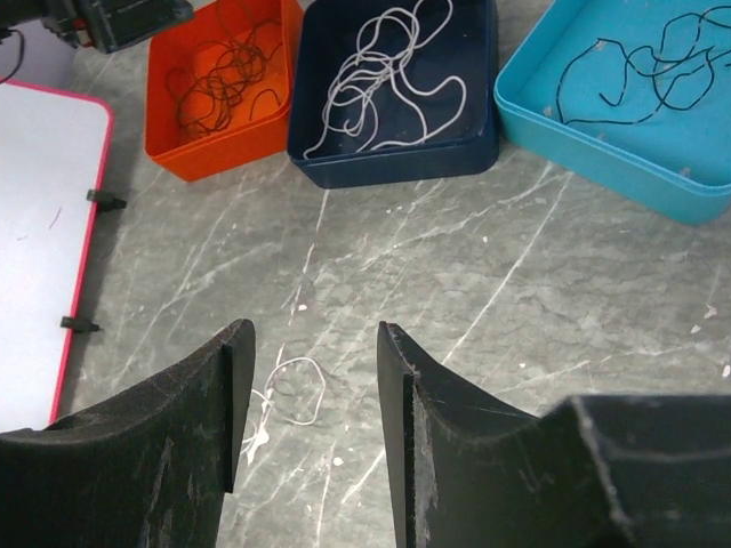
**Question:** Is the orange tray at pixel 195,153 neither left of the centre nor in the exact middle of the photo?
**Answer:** No.

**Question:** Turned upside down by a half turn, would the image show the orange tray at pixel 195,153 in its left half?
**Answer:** No.

